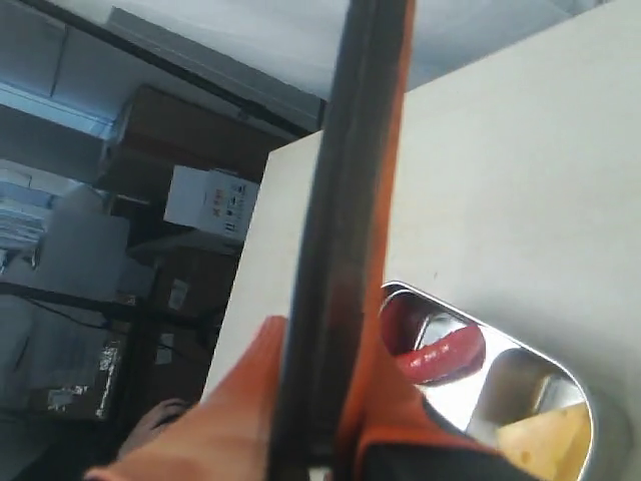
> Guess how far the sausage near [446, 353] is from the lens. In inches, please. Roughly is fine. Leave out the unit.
16
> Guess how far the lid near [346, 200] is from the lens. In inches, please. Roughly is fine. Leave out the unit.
3
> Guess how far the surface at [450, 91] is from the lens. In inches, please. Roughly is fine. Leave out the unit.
22
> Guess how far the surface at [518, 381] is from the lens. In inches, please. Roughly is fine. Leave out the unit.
13
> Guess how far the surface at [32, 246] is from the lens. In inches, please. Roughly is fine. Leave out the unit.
79
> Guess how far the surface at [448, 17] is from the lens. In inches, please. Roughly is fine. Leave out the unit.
23
